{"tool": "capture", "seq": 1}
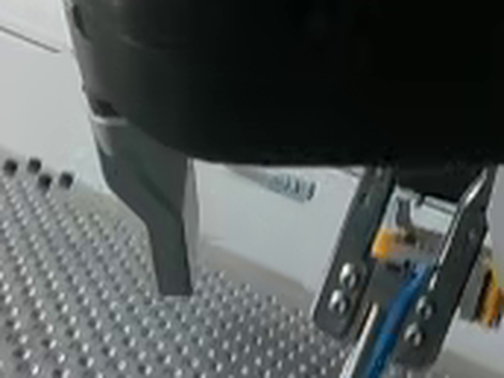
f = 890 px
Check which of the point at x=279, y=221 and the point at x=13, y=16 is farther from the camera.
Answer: the point at x=13, y=16
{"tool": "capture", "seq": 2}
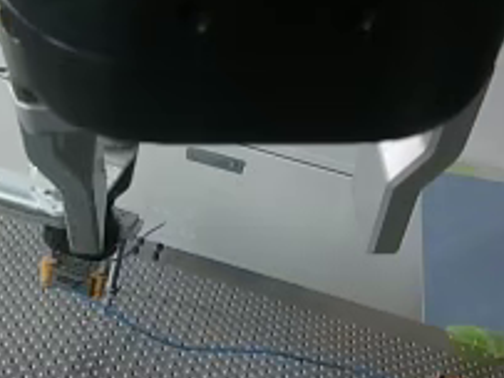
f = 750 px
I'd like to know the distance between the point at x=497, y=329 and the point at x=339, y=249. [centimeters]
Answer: ~43.9 centimetres
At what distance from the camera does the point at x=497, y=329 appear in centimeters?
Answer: ~115.4 centimetres
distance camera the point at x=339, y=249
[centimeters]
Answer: ~154.3 centimetres
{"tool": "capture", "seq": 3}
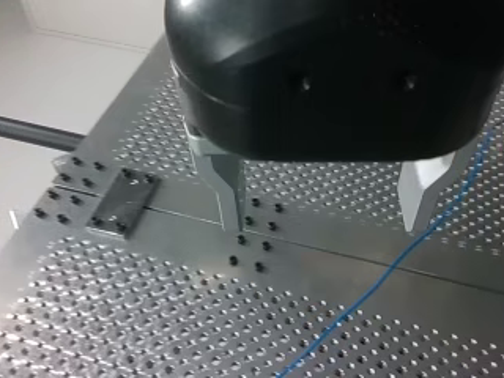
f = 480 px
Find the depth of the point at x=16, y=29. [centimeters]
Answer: ~213.0 centimetres
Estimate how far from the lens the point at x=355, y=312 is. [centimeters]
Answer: ~50.0 centimetres
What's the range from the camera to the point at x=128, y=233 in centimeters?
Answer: ~57.2 centimetres
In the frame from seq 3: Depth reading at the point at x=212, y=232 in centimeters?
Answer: ~57.3 centimetres
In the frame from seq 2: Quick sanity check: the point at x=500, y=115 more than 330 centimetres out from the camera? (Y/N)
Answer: N
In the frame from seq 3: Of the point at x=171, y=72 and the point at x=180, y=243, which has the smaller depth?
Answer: the point at x=180, y=243
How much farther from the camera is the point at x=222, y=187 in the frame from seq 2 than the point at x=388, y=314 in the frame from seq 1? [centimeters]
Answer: 132.4 centimetres
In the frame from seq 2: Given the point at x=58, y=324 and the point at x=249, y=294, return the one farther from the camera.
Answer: the point at x=249, y=294
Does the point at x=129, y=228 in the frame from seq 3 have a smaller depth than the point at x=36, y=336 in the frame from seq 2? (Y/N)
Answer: Y
